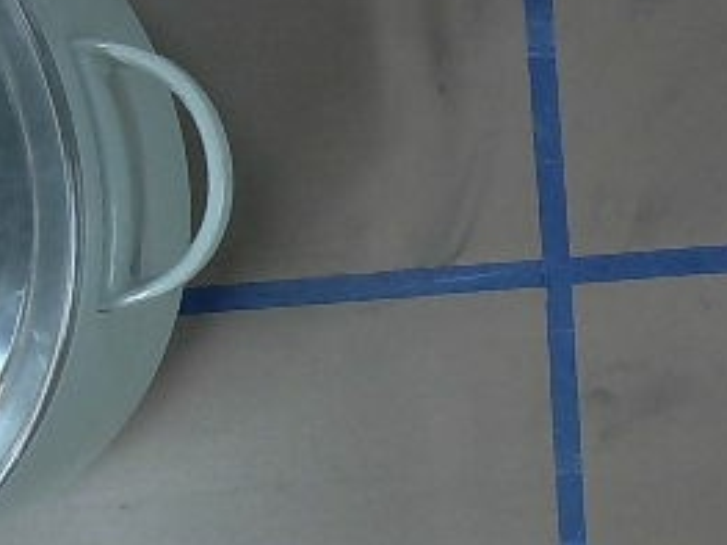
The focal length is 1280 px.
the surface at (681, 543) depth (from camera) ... 46.4 cm
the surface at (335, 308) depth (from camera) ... 47.0 cm
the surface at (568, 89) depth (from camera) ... 45.6 cm
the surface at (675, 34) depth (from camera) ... 45.1 cm
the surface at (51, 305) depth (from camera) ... 34.7 cm
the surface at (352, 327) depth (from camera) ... 47.0 cm
